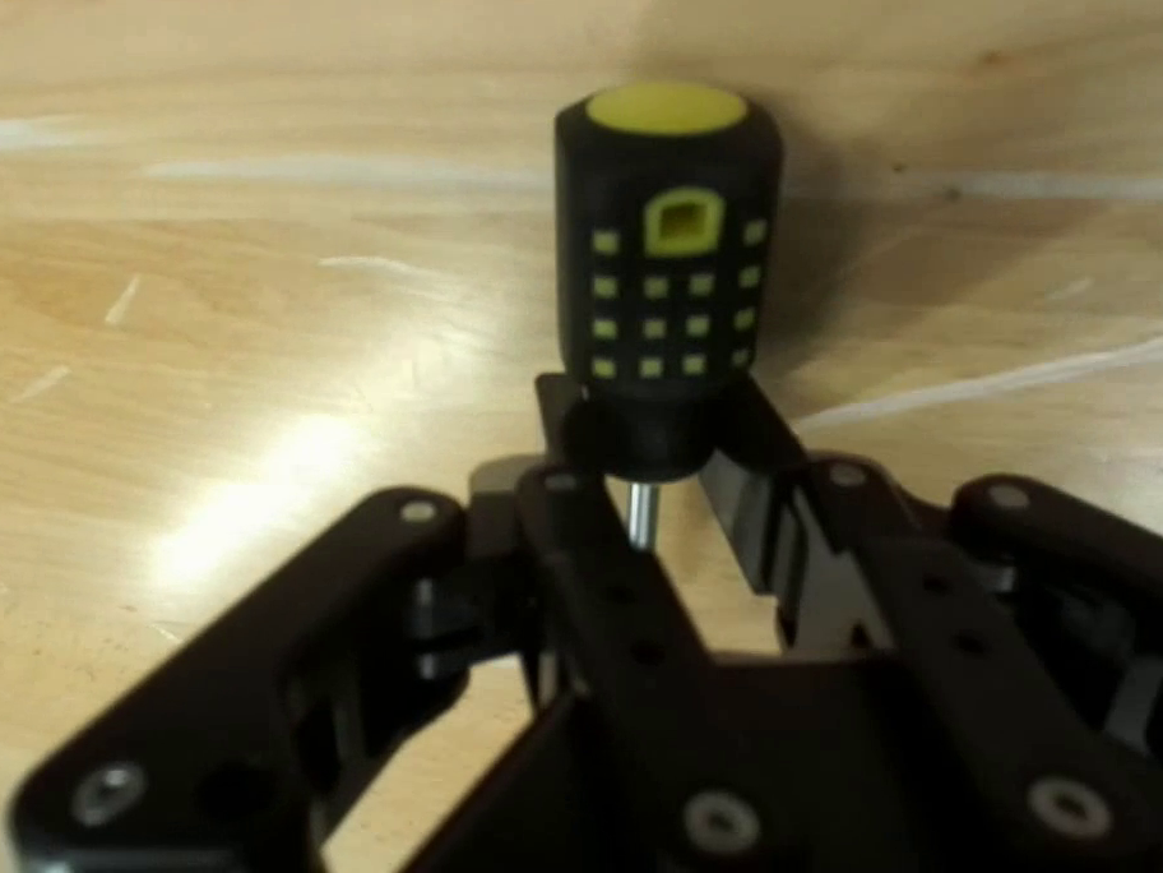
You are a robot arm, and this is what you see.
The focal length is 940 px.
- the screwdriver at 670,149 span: 0.063 m.
